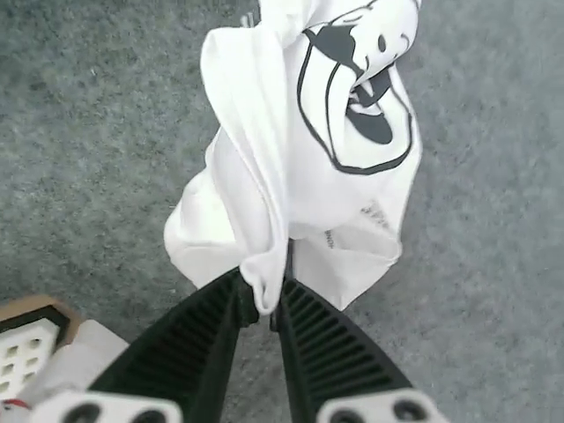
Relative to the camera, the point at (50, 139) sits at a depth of 0.21 m.
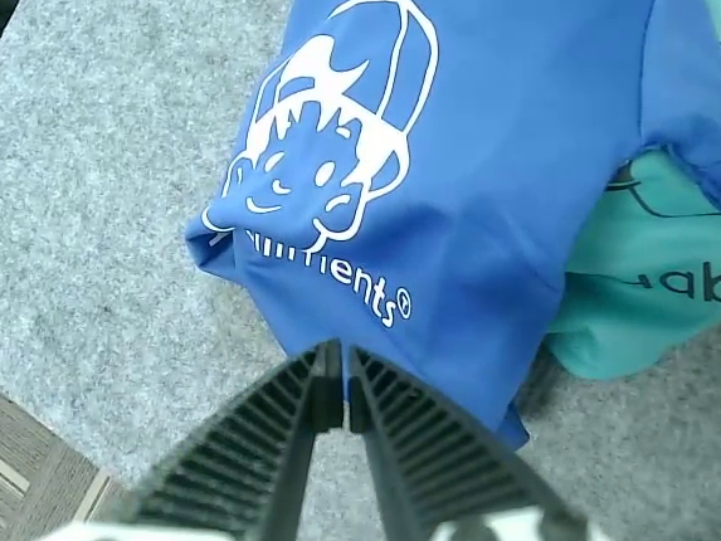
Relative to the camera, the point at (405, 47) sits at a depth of 0.22 m.
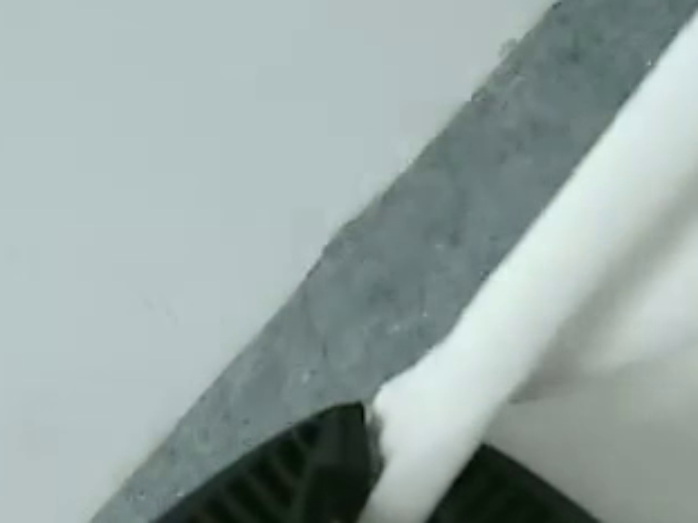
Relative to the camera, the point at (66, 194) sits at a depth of 0.40 m.
